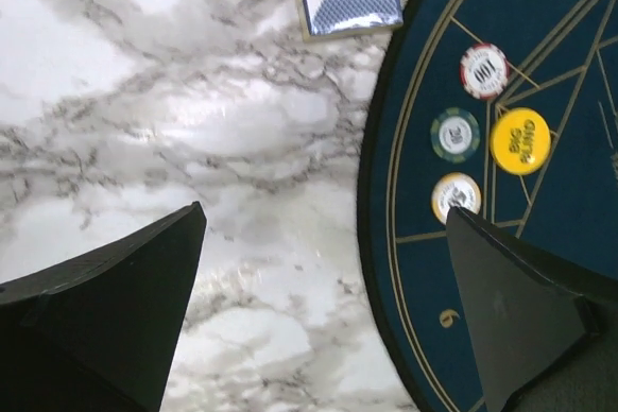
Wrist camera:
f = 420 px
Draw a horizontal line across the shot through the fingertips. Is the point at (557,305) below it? Yes.
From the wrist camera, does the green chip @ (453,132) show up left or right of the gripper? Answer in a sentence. Relative to the gripper, the green chip @ (453,132) is on the right.
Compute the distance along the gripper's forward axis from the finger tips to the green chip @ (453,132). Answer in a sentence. To be level with the green chip @ (453,132), the gripper must still advance 13.6 cm.
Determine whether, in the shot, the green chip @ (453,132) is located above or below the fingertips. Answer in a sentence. In the shot, the green chip @ (453,132) is above the fingertips.
